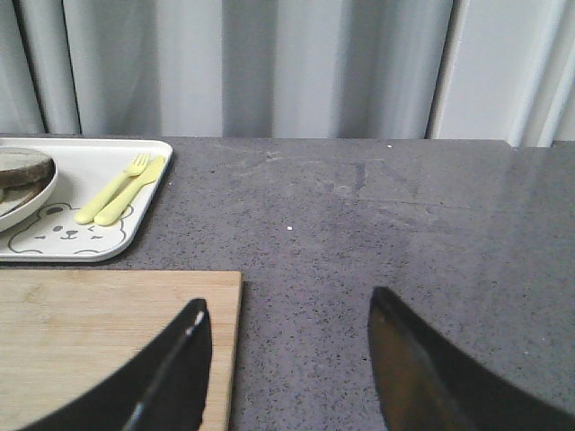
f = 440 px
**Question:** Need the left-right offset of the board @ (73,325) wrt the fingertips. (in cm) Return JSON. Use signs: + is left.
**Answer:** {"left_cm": 16.8}

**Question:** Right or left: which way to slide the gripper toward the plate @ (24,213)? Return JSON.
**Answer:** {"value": "left"}

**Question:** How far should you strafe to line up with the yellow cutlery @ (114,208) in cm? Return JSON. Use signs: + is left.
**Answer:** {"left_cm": 19.6}

